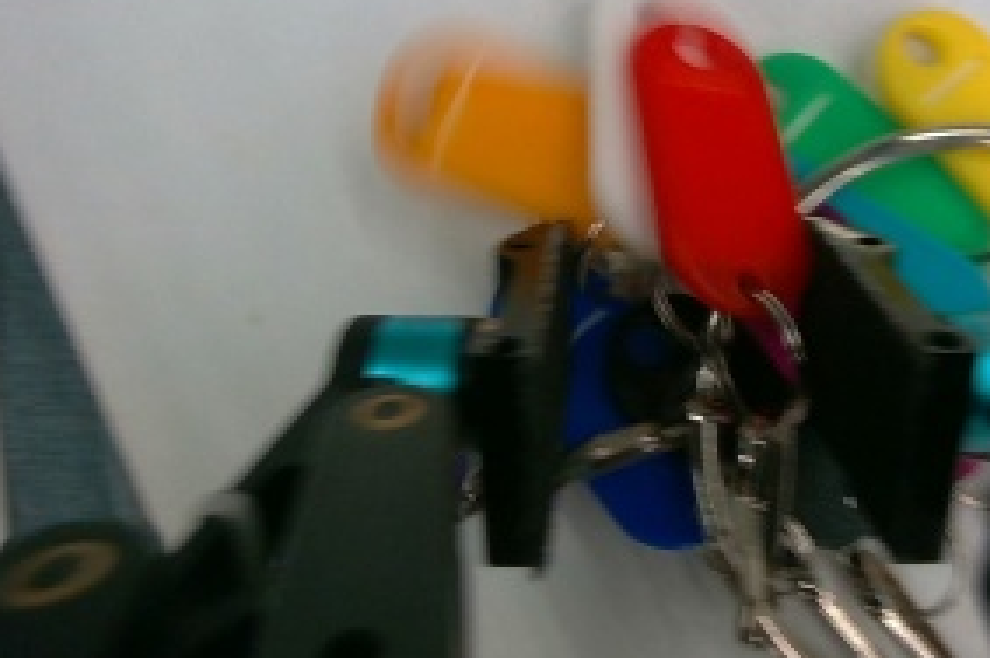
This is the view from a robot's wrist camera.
If I'm looking through this camera, how far away is the yellow tag at (949, 78)? No need to be exact. Tell me briefly.
Approximately 114 mm.
Before I go further, how long is the red key tag at (736, 243)? No need to be exact. Answer in a sentence.
It comes to about 36 mm.
Estimate the real-world distance between the red key tag at (736, 243) and the yellow tag at (949, 78). No need to be exact. Tell me briefly.
Around 51 mm.
